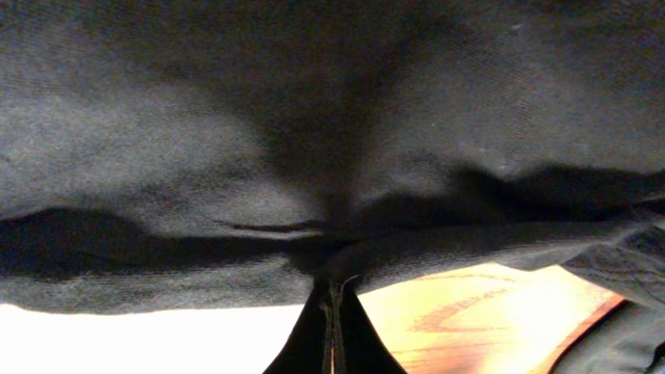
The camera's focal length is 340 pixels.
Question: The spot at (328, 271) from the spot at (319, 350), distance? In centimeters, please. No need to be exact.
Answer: 5

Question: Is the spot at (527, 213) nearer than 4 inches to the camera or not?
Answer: no

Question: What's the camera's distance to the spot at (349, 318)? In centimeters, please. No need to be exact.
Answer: 7

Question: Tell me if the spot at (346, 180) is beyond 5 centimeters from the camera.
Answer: yes

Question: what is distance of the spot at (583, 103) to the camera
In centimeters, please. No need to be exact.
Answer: 10

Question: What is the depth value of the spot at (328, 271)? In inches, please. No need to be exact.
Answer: 4

